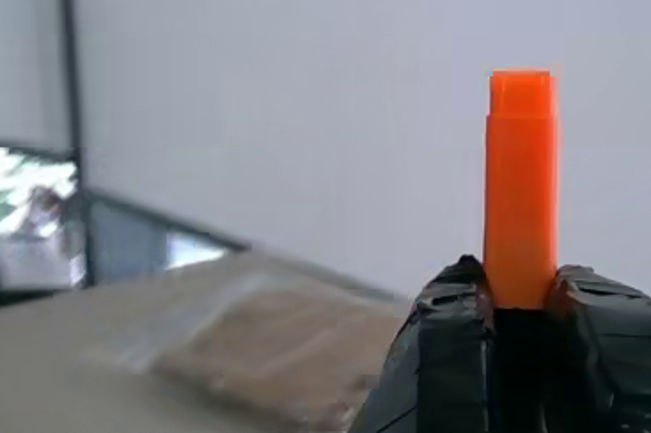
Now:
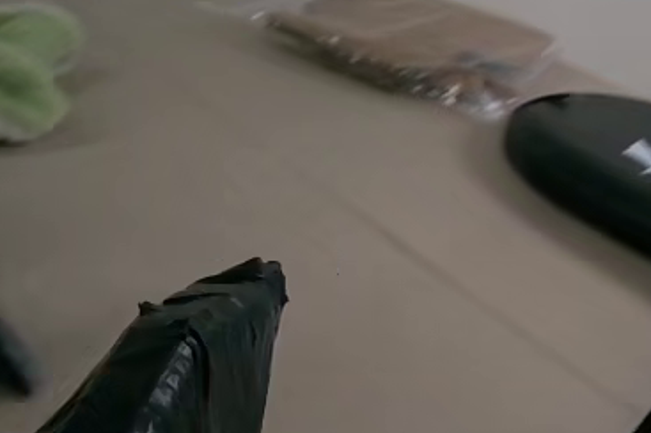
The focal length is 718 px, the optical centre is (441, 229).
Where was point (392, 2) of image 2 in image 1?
[291, 317]
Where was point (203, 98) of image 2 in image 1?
out of view
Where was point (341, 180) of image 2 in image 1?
out of view
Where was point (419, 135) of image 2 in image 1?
out of view
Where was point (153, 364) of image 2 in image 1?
on the gripper
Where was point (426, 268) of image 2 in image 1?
out of view
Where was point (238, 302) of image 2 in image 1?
on the gripper
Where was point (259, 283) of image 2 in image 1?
on the gripper
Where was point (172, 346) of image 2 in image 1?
on the gripper
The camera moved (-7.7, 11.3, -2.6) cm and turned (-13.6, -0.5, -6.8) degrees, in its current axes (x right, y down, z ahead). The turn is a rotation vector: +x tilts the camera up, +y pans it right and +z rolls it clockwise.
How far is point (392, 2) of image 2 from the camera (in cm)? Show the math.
In image 1: (291, 317)
Lens distortion: small
With the camera's turn undone = (291, 317) rotated by (13.6, 0.5, 6.8) degrees = (298, 128)
Parallax in y = 128 - 2 = 126 px
Pixels from centre = 128 - 229 = -101 px
Depth = (focal length × move down - pixels from centre × move ahead) / parallax = (718 × 11.3 - (-101) × (-2.6)) / 126 = (8113.4 - 262.6) / 126 = 7850.8 / 126 = 62.3 cm
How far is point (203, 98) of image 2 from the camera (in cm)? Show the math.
In image 1: out of view, so can't triangulate
Depth by eye ≈ 47.0 cm
